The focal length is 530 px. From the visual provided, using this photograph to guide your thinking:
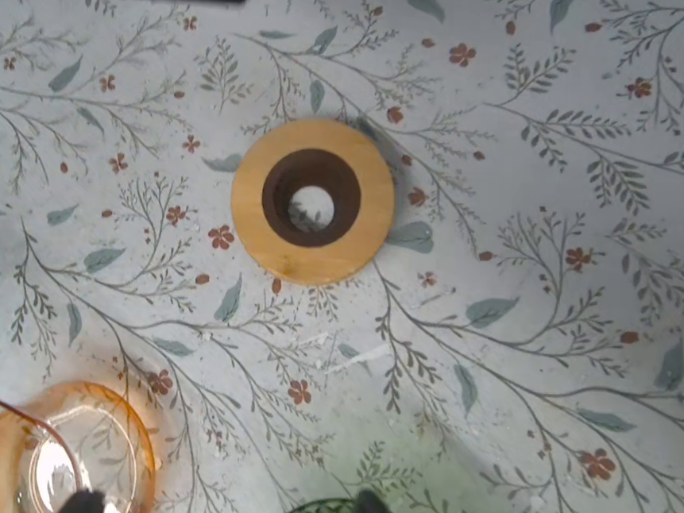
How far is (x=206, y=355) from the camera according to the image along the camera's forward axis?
33.7cm

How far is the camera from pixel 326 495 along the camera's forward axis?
32.4 cm

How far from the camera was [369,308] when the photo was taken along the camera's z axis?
348mm

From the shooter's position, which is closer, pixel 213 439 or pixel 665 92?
pixel 213 439

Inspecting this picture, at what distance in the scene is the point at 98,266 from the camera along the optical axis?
1.126 ft

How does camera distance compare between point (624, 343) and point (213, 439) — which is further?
point (624, 343)

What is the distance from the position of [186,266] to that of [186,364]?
0.06 meters

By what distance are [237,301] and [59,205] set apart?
0.15 meters

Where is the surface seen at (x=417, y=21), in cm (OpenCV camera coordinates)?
(4.9, -15.6, 38.8)

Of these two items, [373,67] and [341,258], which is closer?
[341,258]

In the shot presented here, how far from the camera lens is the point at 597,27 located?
0.39 meters

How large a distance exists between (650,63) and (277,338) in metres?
0.29

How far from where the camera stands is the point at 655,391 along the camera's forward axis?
1.138 ft

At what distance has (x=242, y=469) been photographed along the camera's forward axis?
32.5 centimetres

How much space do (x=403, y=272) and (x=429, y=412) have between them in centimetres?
7.8

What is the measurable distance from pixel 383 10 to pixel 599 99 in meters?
0.15

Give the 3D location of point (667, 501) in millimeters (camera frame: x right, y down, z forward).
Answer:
(164, 119, 336)

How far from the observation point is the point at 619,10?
393 millimetres

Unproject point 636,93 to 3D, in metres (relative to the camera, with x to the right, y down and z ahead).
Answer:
(0.179, -0.099, 0.382)

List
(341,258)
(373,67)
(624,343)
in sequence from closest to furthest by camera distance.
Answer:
1. (341,258)
2. (624,343)
3. (373,67)

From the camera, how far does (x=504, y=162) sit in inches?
14.56

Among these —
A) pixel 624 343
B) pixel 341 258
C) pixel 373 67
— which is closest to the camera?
pixel 341 258

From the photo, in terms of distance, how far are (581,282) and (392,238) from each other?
110 millimetres
